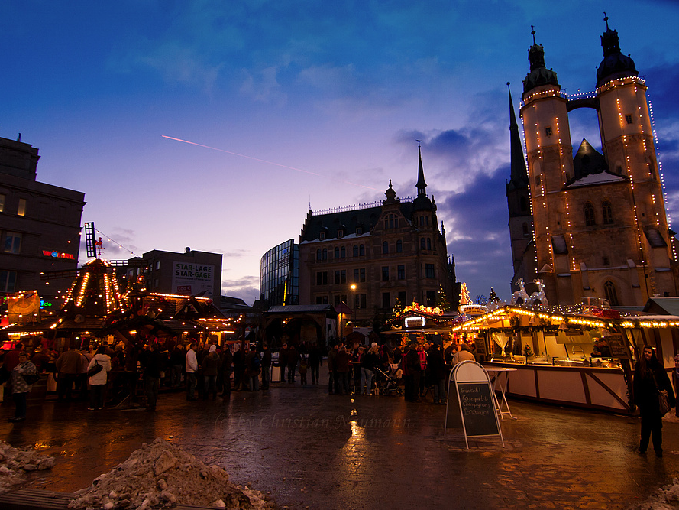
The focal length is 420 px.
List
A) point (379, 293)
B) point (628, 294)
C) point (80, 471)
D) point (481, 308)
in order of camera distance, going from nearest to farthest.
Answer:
point (80, 471) → point (481, 308) → point (628, 294) → point (379, 293)

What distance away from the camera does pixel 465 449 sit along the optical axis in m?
7.22

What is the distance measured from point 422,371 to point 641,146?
37061mm

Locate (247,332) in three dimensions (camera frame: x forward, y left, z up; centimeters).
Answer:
(4354, 937, -794)

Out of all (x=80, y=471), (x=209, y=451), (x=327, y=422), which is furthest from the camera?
(x=327, y=422)

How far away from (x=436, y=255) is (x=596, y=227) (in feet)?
60.6

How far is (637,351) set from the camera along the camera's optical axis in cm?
1069

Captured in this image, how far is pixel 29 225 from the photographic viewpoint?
38.0 metres

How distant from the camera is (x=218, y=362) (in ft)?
47.5

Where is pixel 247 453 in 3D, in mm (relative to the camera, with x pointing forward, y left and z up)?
(7139, 1536, -3333)

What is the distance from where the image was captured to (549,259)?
38.5 m

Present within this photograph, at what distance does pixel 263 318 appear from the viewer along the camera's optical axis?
1587 inches

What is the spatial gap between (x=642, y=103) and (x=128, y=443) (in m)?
48.6

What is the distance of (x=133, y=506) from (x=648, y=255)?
42123 millimetres

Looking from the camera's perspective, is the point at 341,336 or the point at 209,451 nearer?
the point at 209,451

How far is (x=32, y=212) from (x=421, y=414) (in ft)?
136

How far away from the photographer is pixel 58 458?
22.6 ft

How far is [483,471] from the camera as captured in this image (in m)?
6.02

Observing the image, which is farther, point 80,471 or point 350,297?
point 350,297

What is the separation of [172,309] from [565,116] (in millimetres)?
40286

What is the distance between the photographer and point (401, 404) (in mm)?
12717

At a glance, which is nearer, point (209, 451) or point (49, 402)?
point (209, 451)

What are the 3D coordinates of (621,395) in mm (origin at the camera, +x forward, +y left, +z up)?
(10358, -7094, -3538)
